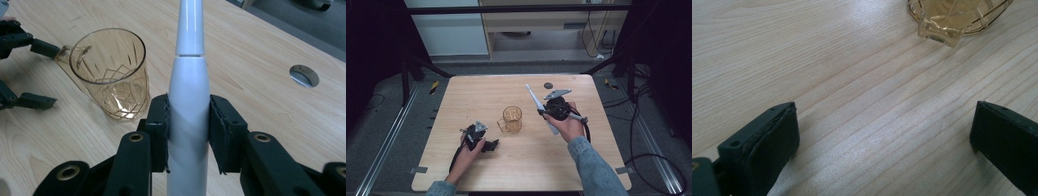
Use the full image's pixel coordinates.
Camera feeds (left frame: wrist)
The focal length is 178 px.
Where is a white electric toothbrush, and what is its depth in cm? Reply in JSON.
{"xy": [188, 123], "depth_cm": 9.0}
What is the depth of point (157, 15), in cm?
37.3
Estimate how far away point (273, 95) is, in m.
0.284
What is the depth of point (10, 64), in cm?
29.7
